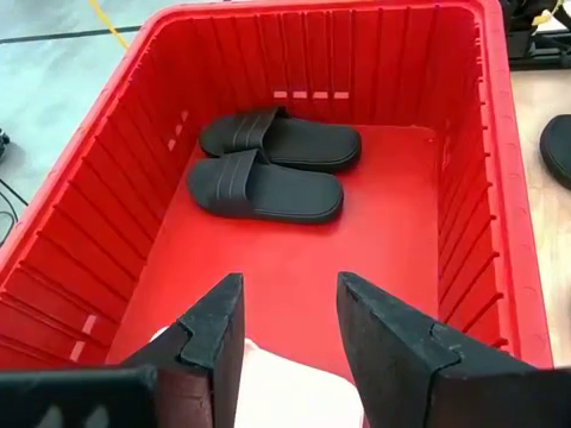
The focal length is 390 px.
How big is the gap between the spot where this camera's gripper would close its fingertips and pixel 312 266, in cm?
40.7

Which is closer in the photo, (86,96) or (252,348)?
(252,348)

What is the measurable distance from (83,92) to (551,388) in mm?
3025

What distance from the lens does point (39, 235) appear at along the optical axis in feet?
1.19

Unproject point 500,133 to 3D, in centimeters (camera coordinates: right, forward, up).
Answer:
(18.0, 33.9, 6.8)

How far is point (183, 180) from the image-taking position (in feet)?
2.05

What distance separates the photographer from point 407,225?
52.3 cm

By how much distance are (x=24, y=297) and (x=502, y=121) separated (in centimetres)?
46.7

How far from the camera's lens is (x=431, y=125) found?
59.6cm

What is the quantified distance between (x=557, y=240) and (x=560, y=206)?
0.05 meters

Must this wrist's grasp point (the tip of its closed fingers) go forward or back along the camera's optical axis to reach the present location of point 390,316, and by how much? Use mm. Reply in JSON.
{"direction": "back", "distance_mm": 32}

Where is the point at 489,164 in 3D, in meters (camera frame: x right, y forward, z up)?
(0.169, 0.334, 0.041)

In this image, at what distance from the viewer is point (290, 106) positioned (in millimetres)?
635

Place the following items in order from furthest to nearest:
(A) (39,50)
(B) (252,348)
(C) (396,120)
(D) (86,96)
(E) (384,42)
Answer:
(A) (39,50), (D) (86,96), (C) (396,120), (E) (384,42), (B) (252,348)

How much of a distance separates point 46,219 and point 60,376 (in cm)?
39.9

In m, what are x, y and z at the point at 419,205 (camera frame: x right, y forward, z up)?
(0.180, 0.538, 0.012)

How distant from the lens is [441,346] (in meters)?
0.07

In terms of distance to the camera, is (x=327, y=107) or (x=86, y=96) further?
(x=86, y=96)

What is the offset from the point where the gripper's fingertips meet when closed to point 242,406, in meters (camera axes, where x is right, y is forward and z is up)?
(-0.048, 0.292, -0.183)

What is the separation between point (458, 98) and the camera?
1.587 feet

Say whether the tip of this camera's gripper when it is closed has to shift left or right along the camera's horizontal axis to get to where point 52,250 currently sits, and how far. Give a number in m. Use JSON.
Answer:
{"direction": "left", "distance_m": 0.241}

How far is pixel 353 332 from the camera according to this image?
0.09 meters

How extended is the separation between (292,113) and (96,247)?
373 mm

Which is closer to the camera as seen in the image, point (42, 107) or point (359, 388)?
point (359, 388)

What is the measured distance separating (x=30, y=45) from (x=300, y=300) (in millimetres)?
3836

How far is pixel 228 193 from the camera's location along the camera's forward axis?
0.53 metres

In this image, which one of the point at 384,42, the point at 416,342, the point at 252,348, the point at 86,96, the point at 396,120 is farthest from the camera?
the point at 86,96
